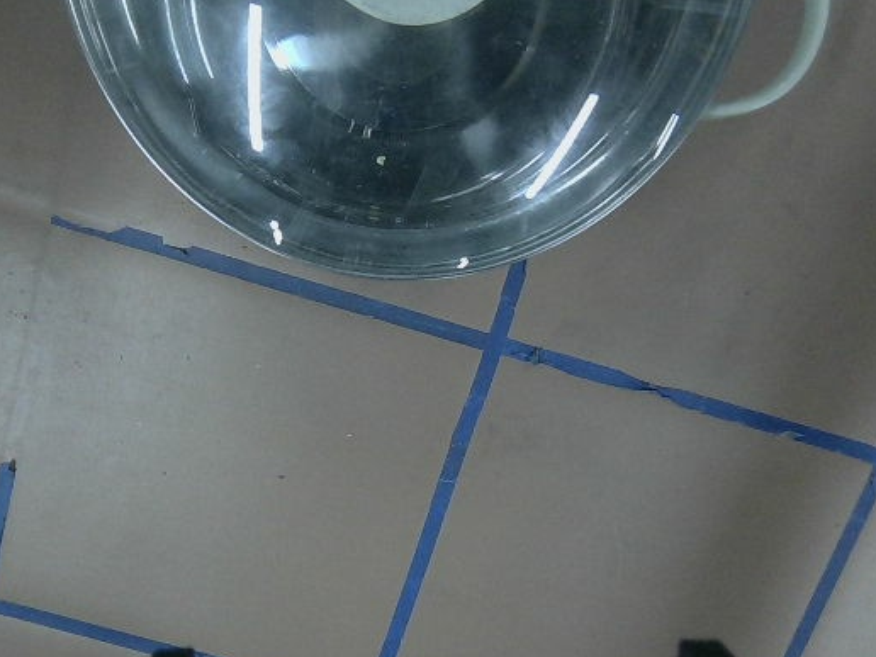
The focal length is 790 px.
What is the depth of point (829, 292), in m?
0.43
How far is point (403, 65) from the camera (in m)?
0.38
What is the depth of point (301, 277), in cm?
43.1
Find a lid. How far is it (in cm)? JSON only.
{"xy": [391, 123], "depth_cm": 38.1}
